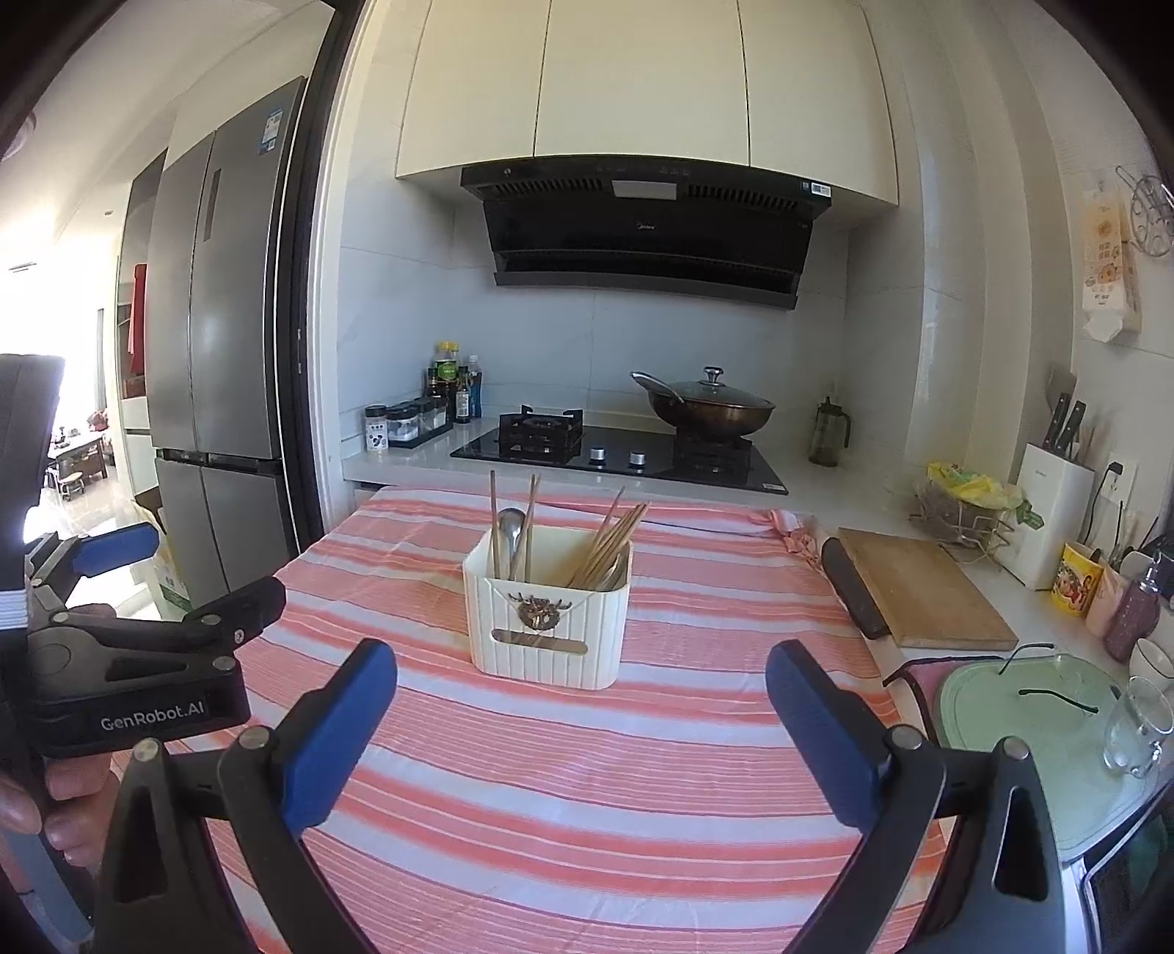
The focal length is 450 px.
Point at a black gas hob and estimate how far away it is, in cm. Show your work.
Location: (564, 442)
Opposite edges: (491, 431), (766, 462)
Span in the image = sqrt((766 - 491)^2 + (462 - 431)^2) = 277 px
Real span ≈ 71.2 cm
Depth = focal length * real span / span in the image = 450 * 71.2 / 277 = 115.7 cm
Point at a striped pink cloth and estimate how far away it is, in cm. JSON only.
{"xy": [654, 813], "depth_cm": 30.5}
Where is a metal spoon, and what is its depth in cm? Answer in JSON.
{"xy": [511, 521], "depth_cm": 52.2}
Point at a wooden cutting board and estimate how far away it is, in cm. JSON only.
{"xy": [927, 601], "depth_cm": 46.1}
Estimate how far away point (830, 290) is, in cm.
111.3
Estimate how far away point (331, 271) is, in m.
0.771
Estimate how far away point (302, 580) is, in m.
0.579
